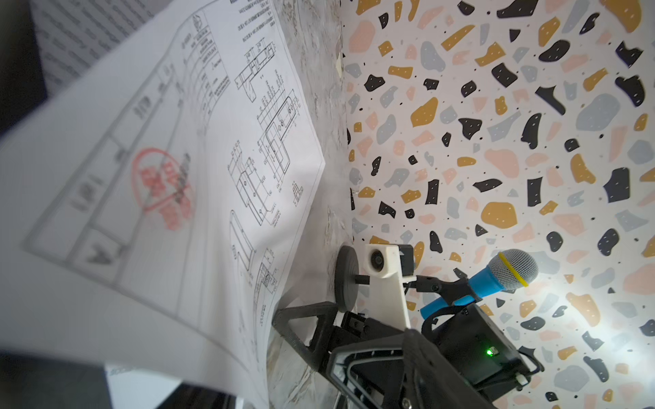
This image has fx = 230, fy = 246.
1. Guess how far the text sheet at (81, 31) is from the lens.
0.093 m.
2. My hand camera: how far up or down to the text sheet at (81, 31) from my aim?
0.109 m up.
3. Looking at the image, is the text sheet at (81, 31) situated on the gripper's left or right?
Left.
